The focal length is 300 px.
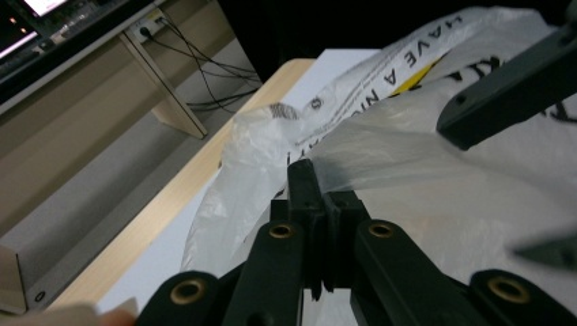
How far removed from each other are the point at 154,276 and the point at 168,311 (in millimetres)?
313

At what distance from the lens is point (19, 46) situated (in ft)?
4.41

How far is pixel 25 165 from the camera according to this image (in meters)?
1.19

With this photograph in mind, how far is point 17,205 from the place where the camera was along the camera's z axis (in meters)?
1.21

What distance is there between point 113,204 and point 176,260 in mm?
1614

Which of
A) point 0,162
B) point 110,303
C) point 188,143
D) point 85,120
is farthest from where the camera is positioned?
point 188,143

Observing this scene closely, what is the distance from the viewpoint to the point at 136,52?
53.55 inches

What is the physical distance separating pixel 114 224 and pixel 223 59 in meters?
1.08

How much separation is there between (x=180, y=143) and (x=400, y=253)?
1.92m

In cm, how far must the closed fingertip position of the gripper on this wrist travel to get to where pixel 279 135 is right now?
14.8

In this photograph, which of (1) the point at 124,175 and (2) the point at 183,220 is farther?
(1) the point at 124,175

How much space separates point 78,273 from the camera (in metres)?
1.40

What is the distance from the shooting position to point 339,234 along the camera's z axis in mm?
77

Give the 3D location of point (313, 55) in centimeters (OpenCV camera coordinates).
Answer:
(12.5, -53.3, 144.9)

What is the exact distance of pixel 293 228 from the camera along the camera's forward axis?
7.2 centimetres

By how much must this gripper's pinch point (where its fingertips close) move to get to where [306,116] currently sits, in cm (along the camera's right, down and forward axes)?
(0.7, -4.9, 14.7)

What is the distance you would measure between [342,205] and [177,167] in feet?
5.65

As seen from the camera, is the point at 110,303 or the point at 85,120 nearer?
the point at 110,303

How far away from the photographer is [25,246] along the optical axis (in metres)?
1.71

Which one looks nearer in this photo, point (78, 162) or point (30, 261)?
point (78, 162)

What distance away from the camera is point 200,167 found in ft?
1.49

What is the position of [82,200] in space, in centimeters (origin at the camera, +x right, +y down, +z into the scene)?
(-127.6, 23.0, 181.7)

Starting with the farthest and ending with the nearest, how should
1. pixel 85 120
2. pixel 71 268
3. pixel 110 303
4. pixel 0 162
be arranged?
pixel 71 268 → pixel 85 120 → pixel 0 162 → pixel 110 303

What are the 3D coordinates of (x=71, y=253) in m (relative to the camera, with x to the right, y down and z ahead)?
(-1.127, 0.469, 1.522)

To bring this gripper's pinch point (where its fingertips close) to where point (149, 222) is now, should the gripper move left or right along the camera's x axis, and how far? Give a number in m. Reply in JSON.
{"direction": "left", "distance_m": 0.207}

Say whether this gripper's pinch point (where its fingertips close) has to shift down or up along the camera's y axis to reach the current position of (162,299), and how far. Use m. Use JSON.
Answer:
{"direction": "down", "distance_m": 0.017}

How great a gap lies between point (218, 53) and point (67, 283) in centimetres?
138.0
